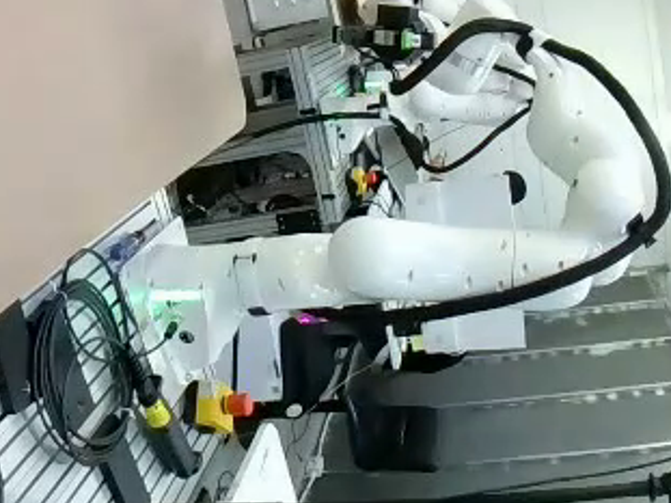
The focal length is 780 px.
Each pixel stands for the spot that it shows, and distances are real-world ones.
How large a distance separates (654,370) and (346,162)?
257.1cm

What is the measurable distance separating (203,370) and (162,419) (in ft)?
0.506

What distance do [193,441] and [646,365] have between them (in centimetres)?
348.8

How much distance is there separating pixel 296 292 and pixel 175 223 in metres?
0.283

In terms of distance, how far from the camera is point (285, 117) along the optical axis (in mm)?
2297

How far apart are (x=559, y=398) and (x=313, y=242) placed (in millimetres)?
3169

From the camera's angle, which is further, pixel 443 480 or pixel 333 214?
pixel 443 480

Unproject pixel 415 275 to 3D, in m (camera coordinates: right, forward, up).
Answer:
(0.106, 1.034, -0.030)

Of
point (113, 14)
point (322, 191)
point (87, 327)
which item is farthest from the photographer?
point (322, 191)

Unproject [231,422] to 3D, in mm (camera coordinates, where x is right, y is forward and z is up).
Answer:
(-170, 1260, -280)

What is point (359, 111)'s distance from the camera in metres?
2.334

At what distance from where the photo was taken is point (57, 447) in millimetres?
852

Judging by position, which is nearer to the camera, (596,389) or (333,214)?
(333,214)

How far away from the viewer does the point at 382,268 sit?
102.7 cm

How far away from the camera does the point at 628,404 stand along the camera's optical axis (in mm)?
3908

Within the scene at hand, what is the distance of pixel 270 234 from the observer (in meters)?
2.548

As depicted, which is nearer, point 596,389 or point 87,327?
point 87,327

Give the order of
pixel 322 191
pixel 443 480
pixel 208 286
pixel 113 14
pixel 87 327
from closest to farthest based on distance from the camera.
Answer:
pixel 113 14, pixel 87 327, pixel 208 286, pixel 322 191, pixel 443 480

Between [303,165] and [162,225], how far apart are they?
1.434 meters

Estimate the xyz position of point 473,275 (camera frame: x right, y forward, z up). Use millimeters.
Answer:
(186, 1044, -30)

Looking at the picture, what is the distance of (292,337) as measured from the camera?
2.550 meters

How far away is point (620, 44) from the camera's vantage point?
12.627 feet

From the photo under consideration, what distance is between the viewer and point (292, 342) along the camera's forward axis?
100.31 inches
